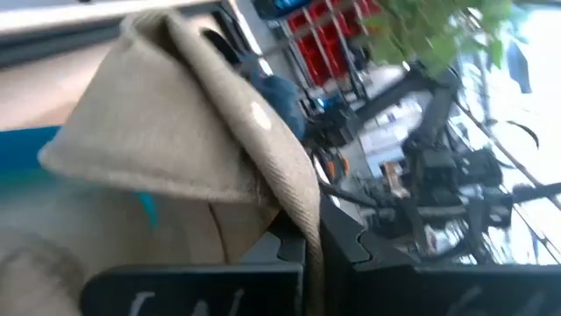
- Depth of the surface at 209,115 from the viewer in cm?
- The surface at 209,115 lies at roughly 9.1 cm from the camera.
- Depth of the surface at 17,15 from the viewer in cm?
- The surface at 17,15 lies at roughly 23.3 cm from the camera.
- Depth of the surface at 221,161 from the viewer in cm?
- The surface at 221,161 lies at roughly 9.0 cm from the camera.
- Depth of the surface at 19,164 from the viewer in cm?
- The surface at 19,164 lies at roughly 18.4 cm from the camera.
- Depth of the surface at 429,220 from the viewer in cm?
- The surface at 429,220 lies at roughly 42.3 cm from the camera.
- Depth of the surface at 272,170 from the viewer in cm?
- The surface at 272,170 lies at roughly 8.1 cm from the camera.
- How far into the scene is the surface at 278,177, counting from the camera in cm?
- The surface at 278,177 lies at roughly 8.0 cm from the camera.
